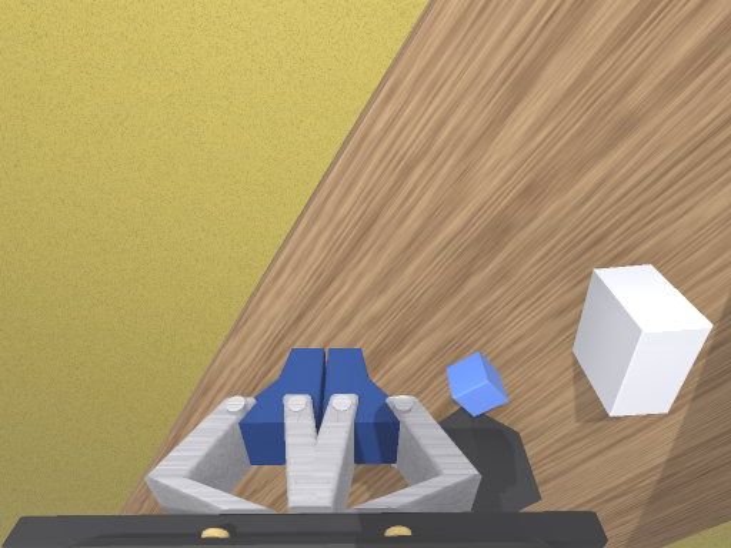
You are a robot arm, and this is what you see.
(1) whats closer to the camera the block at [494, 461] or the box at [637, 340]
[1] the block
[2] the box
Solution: [2] the box
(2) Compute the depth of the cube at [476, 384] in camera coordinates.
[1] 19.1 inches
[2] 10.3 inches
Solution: [2] 10.3 inches
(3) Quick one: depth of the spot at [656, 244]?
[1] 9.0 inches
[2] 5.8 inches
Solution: [1] 9.0 inches
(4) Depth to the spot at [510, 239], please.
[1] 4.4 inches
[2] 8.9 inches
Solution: [2] 8.9 inches
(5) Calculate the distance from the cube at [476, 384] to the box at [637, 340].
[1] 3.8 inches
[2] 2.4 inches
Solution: [1] 3.8 inches
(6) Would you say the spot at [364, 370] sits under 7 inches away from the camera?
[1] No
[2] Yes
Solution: [2] Yes
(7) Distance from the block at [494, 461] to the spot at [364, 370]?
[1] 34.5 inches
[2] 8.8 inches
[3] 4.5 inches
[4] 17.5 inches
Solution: [2] 8.8 inches
